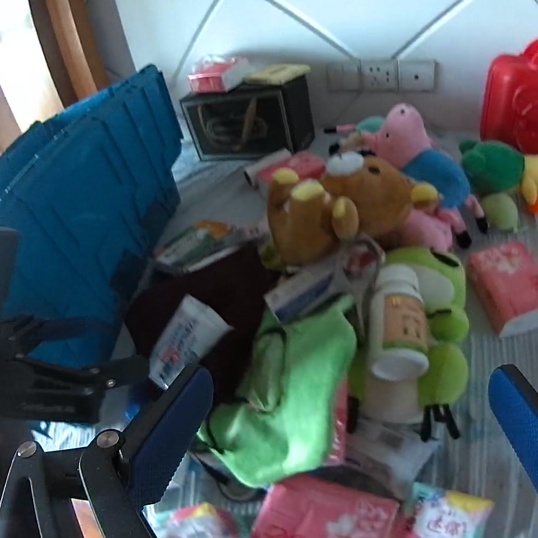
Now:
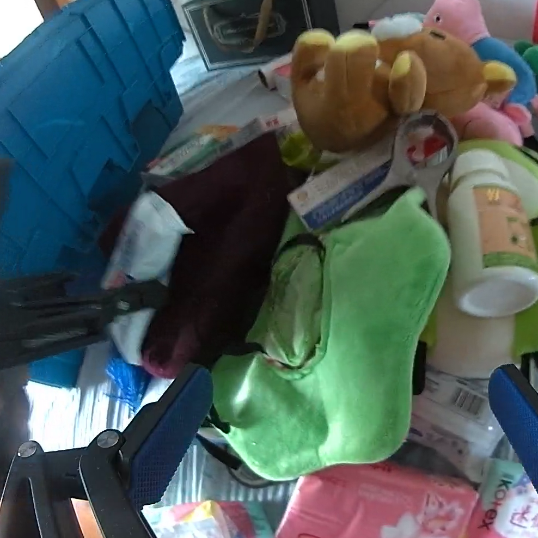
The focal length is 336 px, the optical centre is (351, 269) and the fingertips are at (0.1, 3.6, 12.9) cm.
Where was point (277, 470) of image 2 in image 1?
[256, 479]
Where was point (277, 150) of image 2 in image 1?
[257, 257]
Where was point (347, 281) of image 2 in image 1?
[300, 357]
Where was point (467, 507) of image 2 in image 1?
[390, 513]
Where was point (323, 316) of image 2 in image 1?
[285, 379]
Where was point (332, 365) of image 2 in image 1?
[291, 409]
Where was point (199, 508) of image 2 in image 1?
[198, 508]
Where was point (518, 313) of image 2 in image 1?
[418, 378]
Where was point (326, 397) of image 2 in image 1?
[288, 429]
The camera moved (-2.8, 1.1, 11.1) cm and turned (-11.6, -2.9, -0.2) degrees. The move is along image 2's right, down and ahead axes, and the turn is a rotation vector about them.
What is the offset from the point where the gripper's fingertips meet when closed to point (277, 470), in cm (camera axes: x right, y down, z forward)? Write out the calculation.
In image 1: (256, 479)
Lens distortion: too large to triangulate
Depth by eye ≈ 16.9 cm
Right of the camera ≈ -4.4 cm
Down from the camera ≈ 11.9 cm
Offset = (right, down, depth) − fingertips = (-4.4, 11.9, 16.9) − (0.1, 3.6, 12.9) = (-4.5, 8.3, 4.0) cm
If I closed now, would that point be between the fingertips? no
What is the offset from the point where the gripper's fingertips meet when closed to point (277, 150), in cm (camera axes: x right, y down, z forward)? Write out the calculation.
In image 1: (257, 257)
Lens distortion: too large to triangulate
Depth by eye ≈ 27.9 cm
Right of the camera ≈ -6.6 cm
Down from the camera ≈ -10.6 cm
Offset = (right, down, depth) − fingertips = (-6.6, -10.6, 27.9) − (0.1, 3.6, 12.9) = (-6.7, -14.2, 15.0) cm
If I closed now, would that point be between the fingertips? no
